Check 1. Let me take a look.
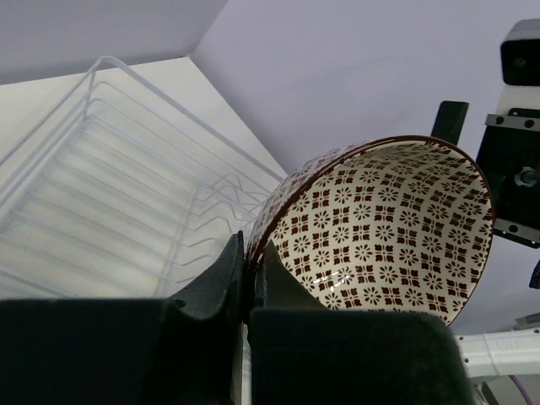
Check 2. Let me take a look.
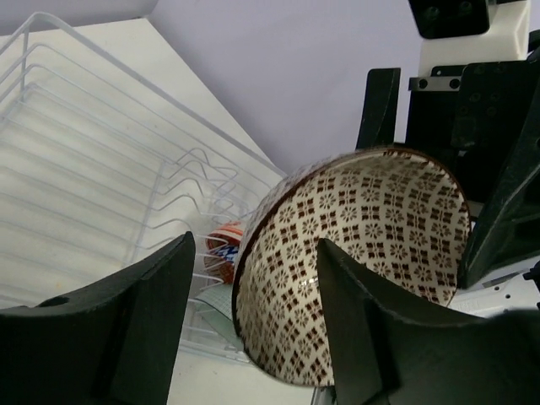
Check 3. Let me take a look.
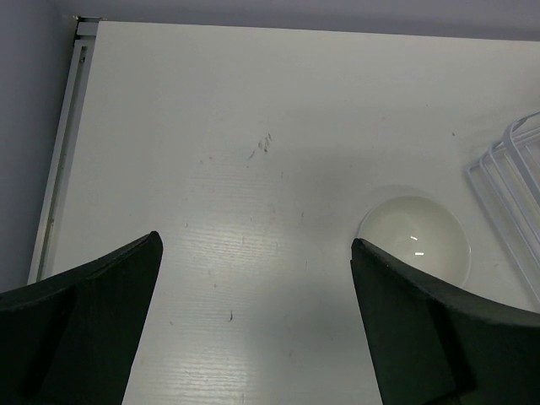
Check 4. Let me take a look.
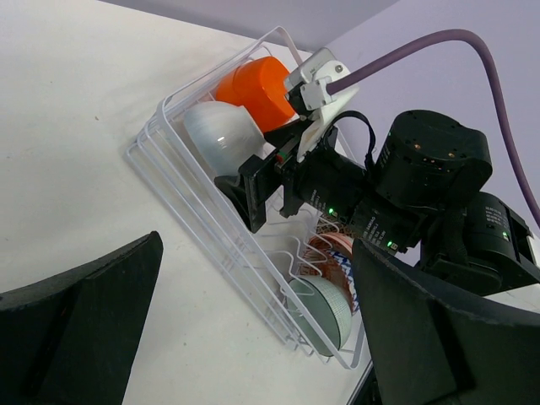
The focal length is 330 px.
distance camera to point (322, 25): 71.9 centimetres
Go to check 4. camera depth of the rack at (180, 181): 42.7 centimetres
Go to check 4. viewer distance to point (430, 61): 71.4 centimetres
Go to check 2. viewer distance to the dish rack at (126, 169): 48.4 centimetres
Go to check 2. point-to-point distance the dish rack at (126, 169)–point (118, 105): 11.8 centimetres
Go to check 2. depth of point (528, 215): 16.7 centimetres
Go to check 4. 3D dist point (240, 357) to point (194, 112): 31.7 centimetres
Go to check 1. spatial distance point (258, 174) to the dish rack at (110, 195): 33.1 centimetres
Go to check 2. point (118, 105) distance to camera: 52.5 centimetres
